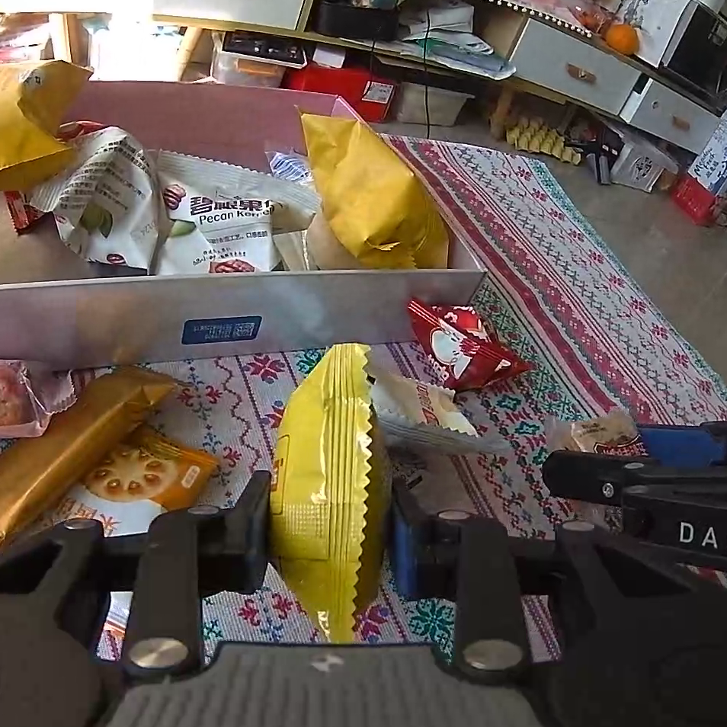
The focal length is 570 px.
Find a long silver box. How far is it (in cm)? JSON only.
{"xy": [193, 313], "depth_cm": 21.4}
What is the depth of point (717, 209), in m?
1.672
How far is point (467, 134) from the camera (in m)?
1.417
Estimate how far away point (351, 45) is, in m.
1.104
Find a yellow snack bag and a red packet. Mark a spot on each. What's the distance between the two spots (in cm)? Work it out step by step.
Yellow snack bag: at (328, 485), depth: about 11.9 cm
Red packet: at (459, 347), depth: about 24.4 cm
Difference across the image: about 6.6 cm
Depth difference = 24.4 - 11.9 = 12.5 cm
Straight-line distance = sqrt(difference across the image^2 + depth difference^2) = sqrt(6.6^2 + 12.5^2) = 14.1 cm
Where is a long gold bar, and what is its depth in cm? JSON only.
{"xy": [56, 454], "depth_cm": 16.7}
